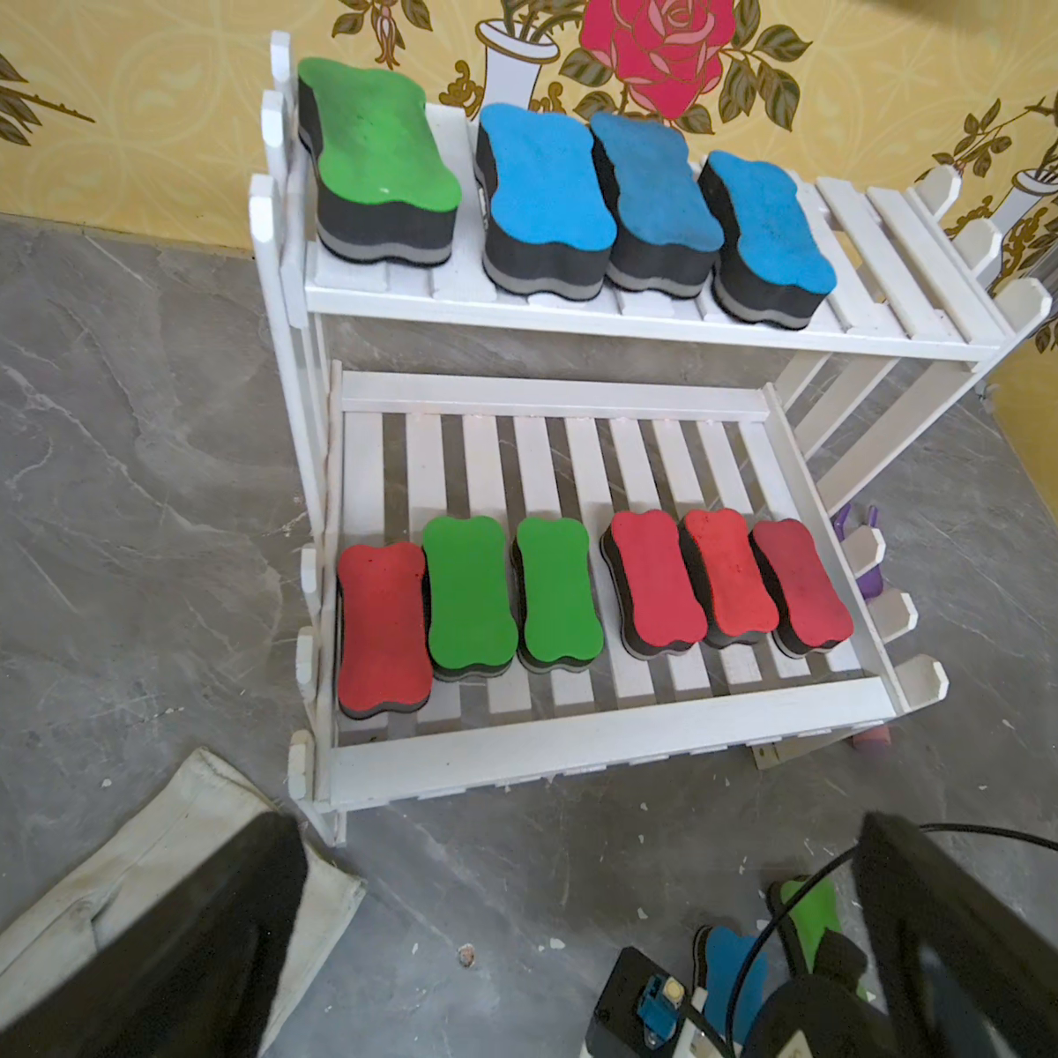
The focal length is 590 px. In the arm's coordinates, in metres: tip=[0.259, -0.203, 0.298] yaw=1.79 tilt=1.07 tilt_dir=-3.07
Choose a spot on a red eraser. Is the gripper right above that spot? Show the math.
Red eraser: at (381, 575)
Spot straight below the gripper: (437, 905)
Error right in the picture: about -0.049 m
Error up in the picture: about 0.112 m
Picture right, in the arm's axes = (cos(yaw), sin(yaw)) = (cos(1.79), sin(1.79)) = (-0.217, 0.976)
Picture up, in the arm's axes = (-sin(yaw), cos(yaw)) = (-0.976, -0.217)
Move = error right * picture right + error up * picture up = -0.049 * (-0.217, 0.976) + 0.112 * (-0.976, -0.217) = (-0.099, -0.072) m
New position = tip + move = (0.259, -0.203) + (-0.099, -0.072) = (0.160, -0.275) m
Length of the move = sqrt((-0.099)^2 + (-0.072)^2) = 0.122 m
Lined up (within 0.02 m)? 0.122 >= 0.02, so no
